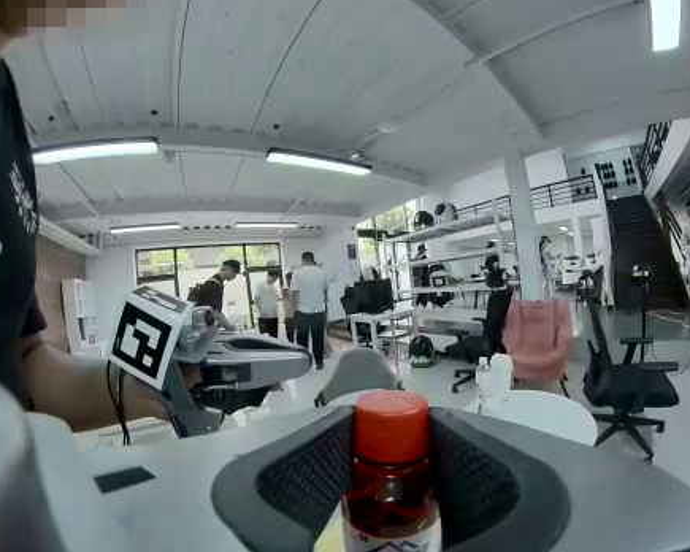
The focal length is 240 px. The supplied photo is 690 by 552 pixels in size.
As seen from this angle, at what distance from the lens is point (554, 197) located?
5.93 m

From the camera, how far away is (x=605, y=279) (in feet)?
8.88

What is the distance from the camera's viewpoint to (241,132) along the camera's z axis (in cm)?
235.3

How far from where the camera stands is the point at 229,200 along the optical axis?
4.18 m

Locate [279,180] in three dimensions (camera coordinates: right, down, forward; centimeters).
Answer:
(-102.9, -147.9, 366.6)

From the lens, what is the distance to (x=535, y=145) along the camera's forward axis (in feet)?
7.07

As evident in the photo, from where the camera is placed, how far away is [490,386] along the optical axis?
2.485 feet

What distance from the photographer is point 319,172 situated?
3.49 m

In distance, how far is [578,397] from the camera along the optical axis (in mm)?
1360

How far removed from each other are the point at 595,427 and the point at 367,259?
5.34 m

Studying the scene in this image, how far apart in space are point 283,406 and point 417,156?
12.049ft

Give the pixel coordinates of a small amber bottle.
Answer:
(391, 521)

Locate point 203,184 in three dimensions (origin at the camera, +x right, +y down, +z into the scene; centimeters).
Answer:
(-215.9, -137.6, 342.7)

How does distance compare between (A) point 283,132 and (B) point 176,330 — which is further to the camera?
(A) point 283,132

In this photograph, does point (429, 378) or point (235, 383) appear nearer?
point (235, 383)

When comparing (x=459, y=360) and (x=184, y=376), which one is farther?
(x=459, y=360)

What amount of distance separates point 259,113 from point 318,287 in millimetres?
2332

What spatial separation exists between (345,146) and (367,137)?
0.33 meters
